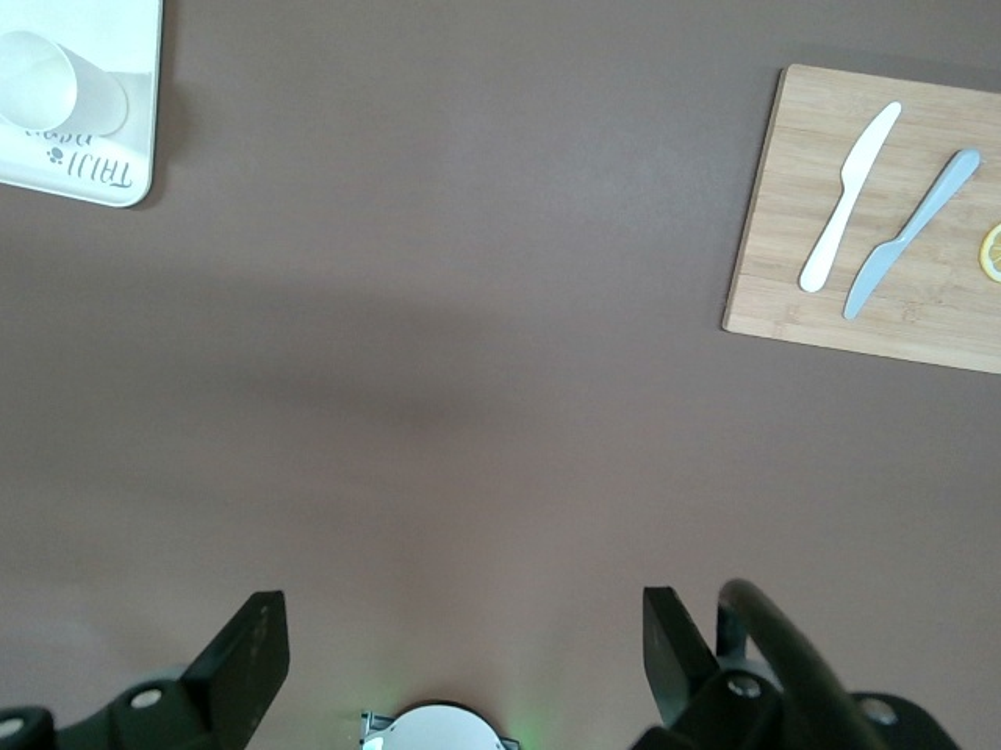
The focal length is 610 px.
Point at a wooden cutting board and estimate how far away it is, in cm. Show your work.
Location: (932, 311)
Edges: (861, 351), (901, 81)
Size in pixels = √((901 - 861)² + (351 - 81)²) = 273 px
Physical size ≈ 24.0 cm
Depth = focal length · physical size / size in pixels = 610 · 24.0 / 273 = 53.6 cm
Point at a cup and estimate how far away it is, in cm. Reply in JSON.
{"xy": [53, 89], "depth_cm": 51.8}
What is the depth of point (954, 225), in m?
0.545
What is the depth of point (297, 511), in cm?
64.9
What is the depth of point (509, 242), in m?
0.578
